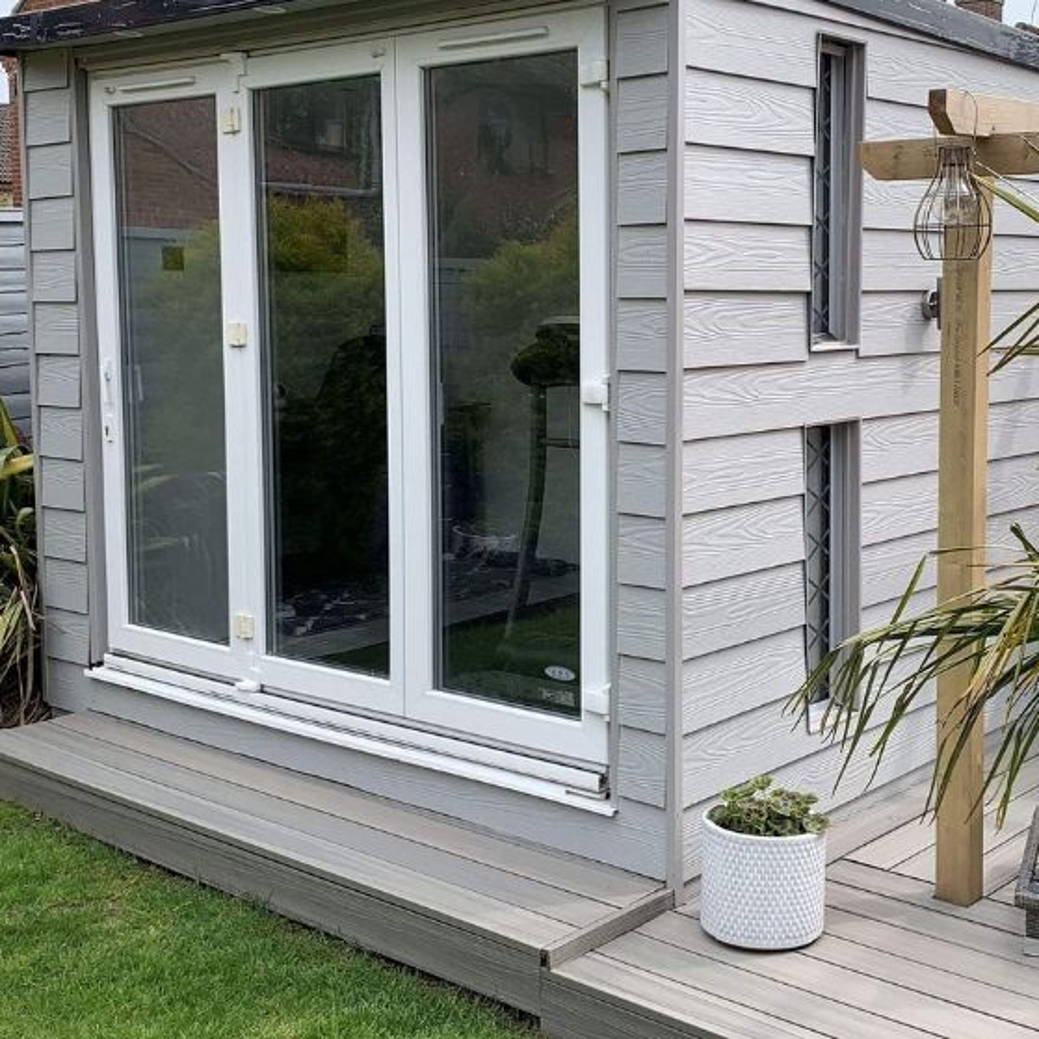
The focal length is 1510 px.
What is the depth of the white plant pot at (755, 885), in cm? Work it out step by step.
Endpoints: (762, 836), (762, 952)
Real span ≈ 23.4 cm
Span in the image = 952 - 836 = 116 px
Distance from the camera = focal length · real span / span in the image = 1510 · 23.4 / 116 = 304.6 cm
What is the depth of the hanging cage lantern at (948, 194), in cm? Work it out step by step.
Endpoints: (952, 141), (952, 261)
Real span ≈ 25.4 cm
Span in the image = 261 - 141 = 120 px
Distance from the camera = focal length · real span / span in the image = 1510 · 25.4 / 120 = 319.6 cm
